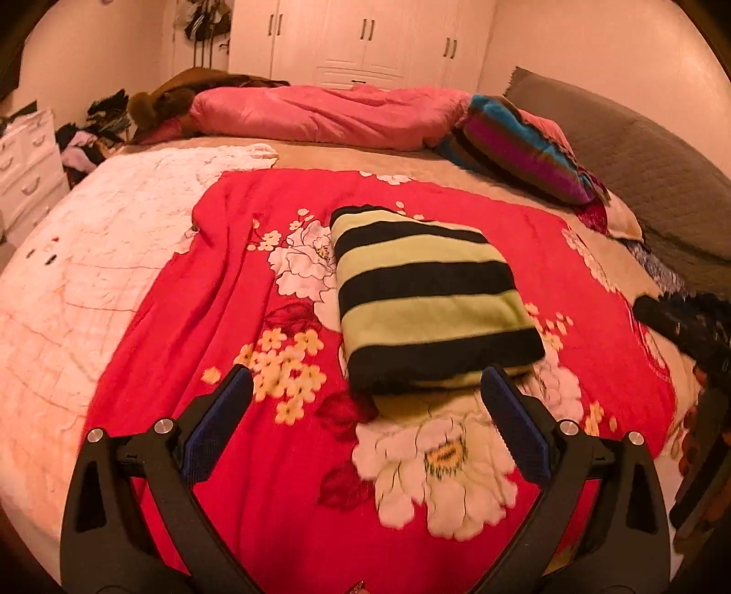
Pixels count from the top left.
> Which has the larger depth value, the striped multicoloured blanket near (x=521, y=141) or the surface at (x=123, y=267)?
The striped multicoloured blanket near (x=521, y=141)
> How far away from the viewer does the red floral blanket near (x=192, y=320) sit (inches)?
~10.0 inches
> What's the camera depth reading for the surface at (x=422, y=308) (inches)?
~9.8 inches
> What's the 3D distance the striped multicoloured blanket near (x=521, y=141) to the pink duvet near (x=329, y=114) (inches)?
~22.3 inches
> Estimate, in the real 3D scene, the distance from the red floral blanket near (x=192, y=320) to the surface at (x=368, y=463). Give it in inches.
~8.7 inches
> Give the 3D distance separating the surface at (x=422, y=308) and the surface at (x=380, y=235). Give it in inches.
~4.2 inches
